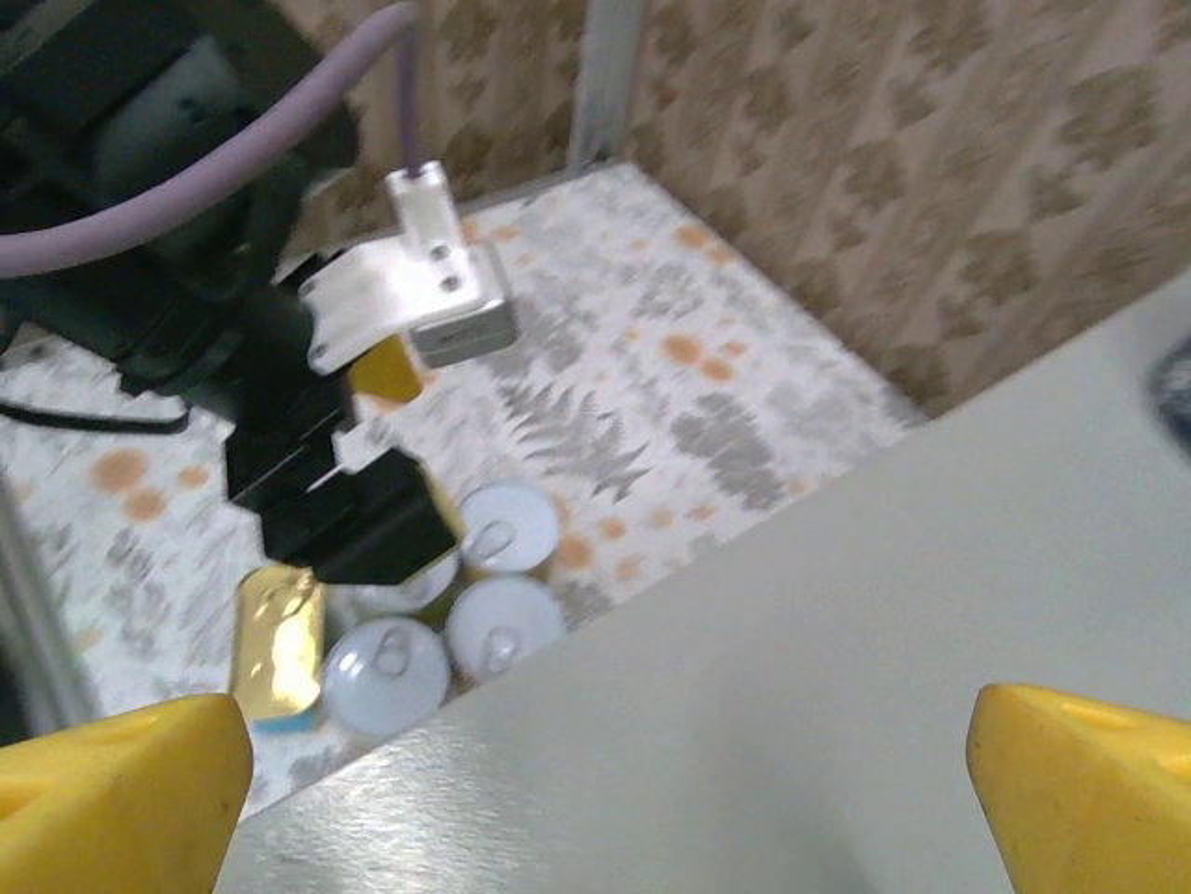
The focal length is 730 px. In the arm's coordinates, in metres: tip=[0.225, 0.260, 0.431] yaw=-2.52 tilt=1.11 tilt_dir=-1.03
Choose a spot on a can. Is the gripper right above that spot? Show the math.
Can: at (510, 516)
Where the gripper would land: (558, 827)
Offset right in the image ≈ -0.011 m
Offset up in the image ≈ 0.251 m
Image right, in the arm's axes = (cos(yaw), sin(yaw)) = (cos(-2.52), sin(-2.52)) = (-0.813, -0.582)
Image up, in the arm's axes = (-sin(yaw), cos(yaw)) = (0.582, -0.813)
Move = offset right × image right + offset up × image up = -0.011 × (-0.813, -0.582) + 0.251 × (0.582, -0.813) = (0.155, -0.198) m
Goal = tip + move = (0.225, 0.260) + (0.155, -0.198) = (0.380, 0.062) m
Distance to move = √(0.155² + (-0.198)²) = 0.251 m
Lined up (within 0.02 m)? 0.251 ≥ 0.02, so no
